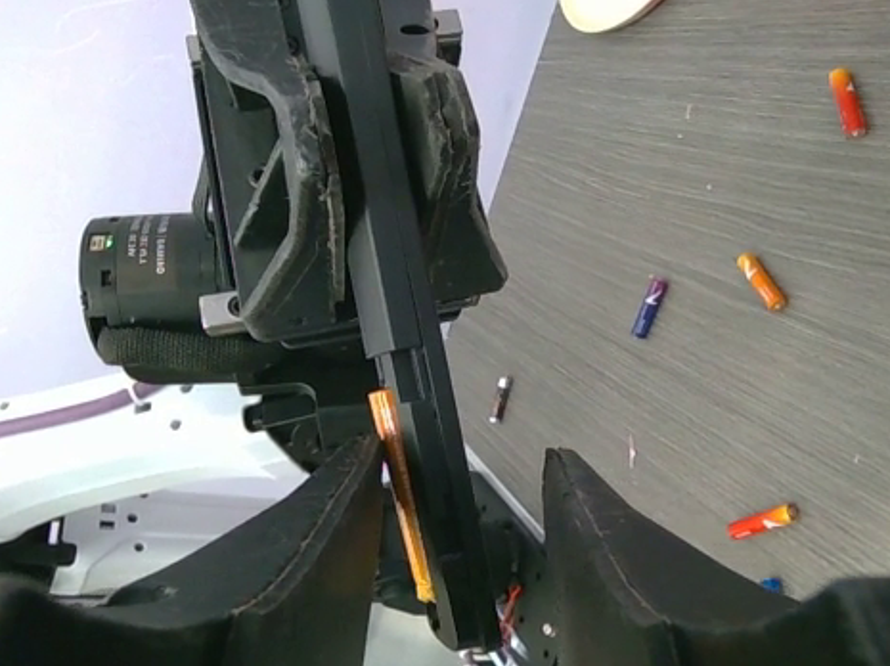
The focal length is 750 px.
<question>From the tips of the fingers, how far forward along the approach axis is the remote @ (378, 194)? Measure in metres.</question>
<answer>0.020</answer>
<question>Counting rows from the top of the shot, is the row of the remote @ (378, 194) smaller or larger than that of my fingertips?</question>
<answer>smaller</answer>
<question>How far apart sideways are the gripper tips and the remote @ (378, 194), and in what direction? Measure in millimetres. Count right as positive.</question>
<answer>-14</answer>
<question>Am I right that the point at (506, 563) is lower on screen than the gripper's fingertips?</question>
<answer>yes</answer>
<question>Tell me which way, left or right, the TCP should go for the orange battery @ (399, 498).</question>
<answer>left</answer>
